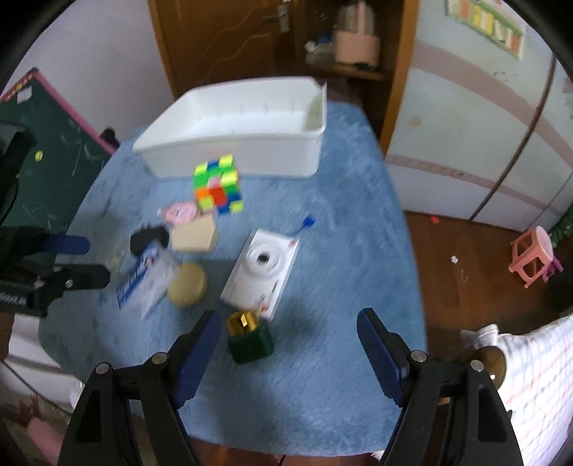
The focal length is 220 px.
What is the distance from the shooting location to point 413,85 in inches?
19.75

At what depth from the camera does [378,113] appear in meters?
0.687

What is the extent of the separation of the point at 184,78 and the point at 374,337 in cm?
163.8

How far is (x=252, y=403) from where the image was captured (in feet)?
0.571

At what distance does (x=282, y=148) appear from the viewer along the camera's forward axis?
258 millimetres

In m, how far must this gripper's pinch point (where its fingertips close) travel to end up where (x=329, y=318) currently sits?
0.096

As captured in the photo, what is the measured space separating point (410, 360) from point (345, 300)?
152 mm

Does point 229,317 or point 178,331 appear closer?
point 229,317

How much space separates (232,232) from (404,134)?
2.628 ft

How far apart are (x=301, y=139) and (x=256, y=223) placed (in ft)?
0.385

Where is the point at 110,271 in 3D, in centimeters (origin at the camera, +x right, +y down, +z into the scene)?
(-26.7, 2.6, 24.9)

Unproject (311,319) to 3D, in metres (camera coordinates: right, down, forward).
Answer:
(0.021, 0.066, 0.213)

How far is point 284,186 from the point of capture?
303 millimetres

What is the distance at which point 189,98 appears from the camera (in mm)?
371

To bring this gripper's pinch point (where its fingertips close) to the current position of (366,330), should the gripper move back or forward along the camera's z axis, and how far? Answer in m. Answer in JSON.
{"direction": "back", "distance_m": 0.031}

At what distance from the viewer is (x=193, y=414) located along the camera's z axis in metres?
0.166

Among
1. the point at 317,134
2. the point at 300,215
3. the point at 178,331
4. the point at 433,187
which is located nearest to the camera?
the point at 178,331

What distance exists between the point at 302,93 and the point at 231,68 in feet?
3.422

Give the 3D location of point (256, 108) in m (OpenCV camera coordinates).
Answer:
(-0.073, -0.322, 0.412)

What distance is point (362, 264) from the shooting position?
239mm

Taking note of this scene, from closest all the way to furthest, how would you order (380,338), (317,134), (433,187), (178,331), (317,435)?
1. (380,338)
2. (317,435)
3. (178,331)
4. (317,134)
5. (433,187)

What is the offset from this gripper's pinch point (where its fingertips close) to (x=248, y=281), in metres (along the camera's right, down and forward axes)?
(-0.043, -0.008, 0.086)

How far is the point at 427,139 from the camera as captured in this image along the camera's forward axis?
68.4 cm

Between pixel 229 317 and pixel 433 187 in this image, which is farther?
pixel 433 187

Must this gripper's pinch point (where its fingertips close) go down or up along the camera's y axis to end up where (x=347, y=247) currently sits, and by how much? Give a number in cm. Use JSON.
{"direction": "up", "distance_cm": 4.4}

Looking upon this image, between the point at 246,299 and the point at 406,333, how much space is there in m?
0.168

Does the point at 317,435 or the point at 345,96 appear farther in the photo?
the point at 345,96
